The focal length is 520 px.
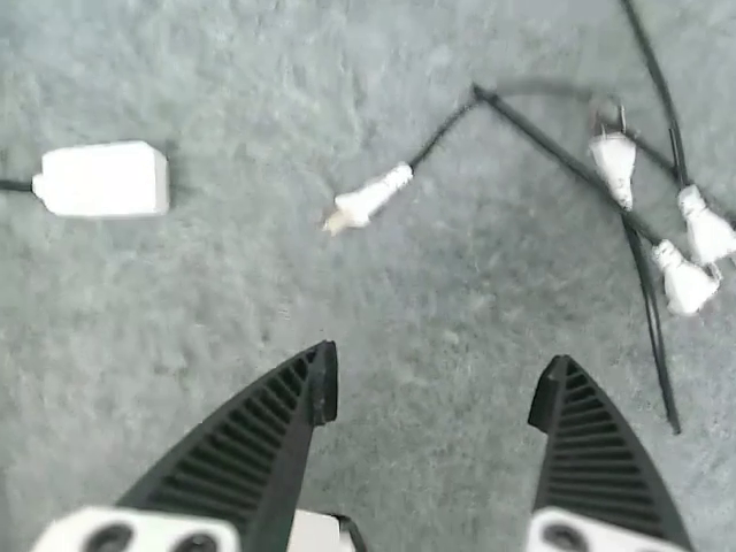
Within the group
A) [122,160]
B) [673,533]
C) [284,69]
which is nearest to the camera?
[673,533]

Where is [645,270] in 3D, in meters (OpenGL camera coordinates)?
(0.139, 0.003, -0.271)

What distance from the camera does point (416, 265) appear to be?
0.860 ft

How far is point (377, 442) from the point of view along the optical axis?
0.856 ft

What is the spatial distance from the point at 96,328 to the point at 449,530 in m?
0.202

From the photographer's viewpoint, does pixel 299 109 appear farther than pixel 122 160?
Yes

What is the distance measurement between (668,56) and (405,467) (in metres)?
0.253

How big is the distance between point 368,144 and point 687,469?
0.236 meters

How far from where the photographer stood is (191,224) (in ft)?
0.835

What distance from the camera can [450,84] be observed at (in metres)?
0.263

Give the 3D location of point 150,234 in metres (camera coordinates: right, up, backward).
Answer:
(-0.111, 0.021, -0.253)

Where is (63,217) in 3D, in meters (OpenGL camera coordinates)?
(-0.151, 0.028, -0.250)

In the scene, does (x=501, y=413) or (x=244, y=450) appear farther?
(x=501, y=413)

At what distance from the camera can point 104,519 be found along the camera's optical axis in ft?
0.236

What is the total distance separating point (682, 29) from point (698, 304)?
14.5 centimetres

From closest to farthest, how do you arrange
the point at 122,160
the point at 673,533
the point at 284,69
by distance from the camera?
1. the point at 673,533
2. the point at 122,160
3. the point at 284,69

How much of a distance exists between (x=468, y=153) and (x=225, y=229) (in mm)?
128

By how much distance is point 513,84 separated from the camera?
266mm

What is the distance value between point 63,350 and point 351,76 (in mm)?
194

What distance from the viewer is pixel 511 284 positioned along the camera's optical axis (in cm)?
26.6

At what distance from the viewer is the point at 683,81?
27.3 centimetres

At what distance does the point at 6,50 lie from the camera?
9.74 inches
